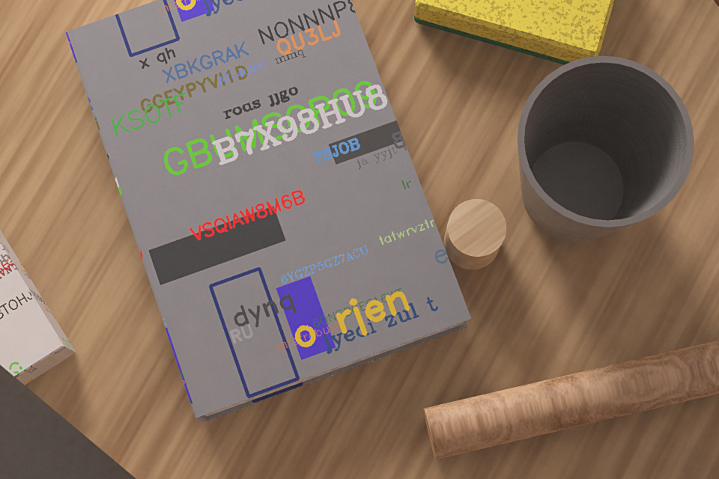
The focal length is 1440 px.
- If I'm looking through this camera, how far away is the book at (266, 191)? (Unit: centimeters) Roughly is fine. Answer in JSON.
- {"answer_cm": 69}
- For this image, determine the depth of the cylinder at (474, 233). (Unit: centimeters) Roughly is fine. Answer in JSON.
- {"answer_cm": 68}
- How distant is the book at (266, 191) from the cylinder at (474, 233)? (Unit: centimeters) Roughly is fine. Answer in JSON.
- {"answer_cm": 10}
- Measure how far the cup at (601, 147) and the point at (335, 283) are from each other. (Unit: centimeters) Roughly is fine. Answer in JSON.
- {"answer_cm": 15}
